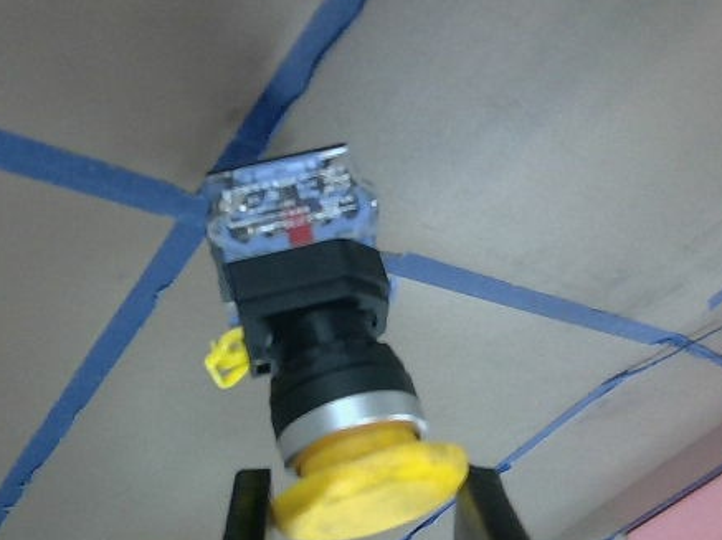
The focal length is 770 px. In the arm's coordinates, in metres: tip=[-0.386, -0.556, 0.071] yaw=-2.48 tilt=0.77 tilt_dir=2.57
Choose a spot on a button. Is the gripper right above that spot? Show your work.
Button: at (308, 293)
Where the gripper would land: (366, 502)
Offset right in the image ≈ -0.002 m
Offset up in the image ≈ 0.035 m
Image right, in the arm's axes = (cos(yaw), sin(yaw)) = (cos(-2.48), sin(-2.48)) = (-0.789, -0.614)
Image up, in the arm's axes = (-sin(yaw), cos(yaw)) = (0.614, -0.789)
Move = offset right × image right + offset up × image up = -0.002 × (-0.789, -0.614) + 0.035 × (0.614, -0.789) = (0.023, -0.026) m
Target = tip + move = (-0.386, -0.556) + (0.023, -0.026) = (-0.363, -0.582) m
Length of the move = √(0.023² + (-0.026)²) = 0.035 m
Lined up (within 0.02 m)? 0.035 ≥ 0.02, so no
